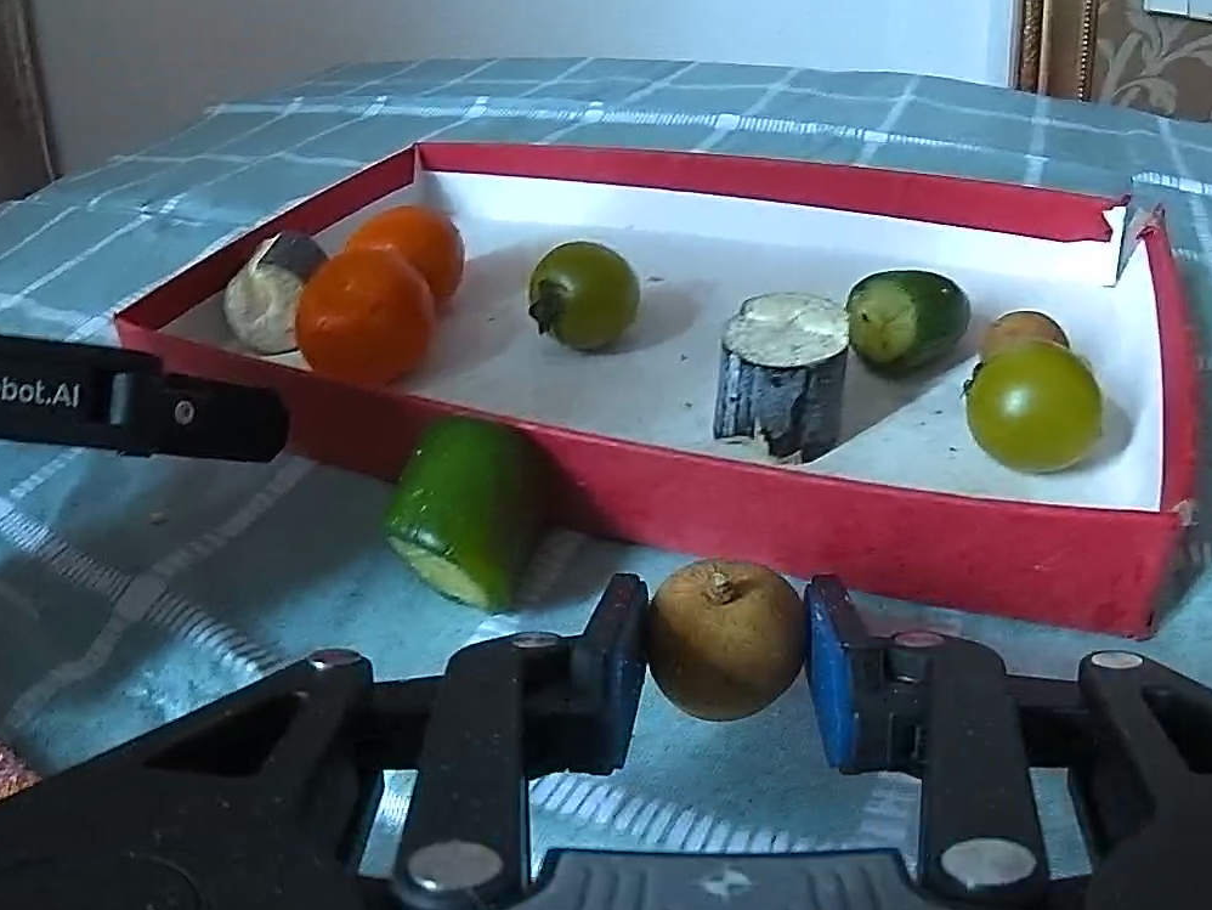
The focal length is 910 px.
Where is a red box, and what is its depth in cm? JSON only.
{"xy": [889, 513], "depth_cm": 17.8}
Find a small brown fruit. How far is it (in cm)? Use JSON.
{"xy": [725, 642], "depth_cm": 11.9}
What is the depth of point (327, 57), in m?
0.93
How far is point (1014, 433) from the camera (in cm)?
21.8
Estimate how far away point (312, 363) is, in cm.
25.8
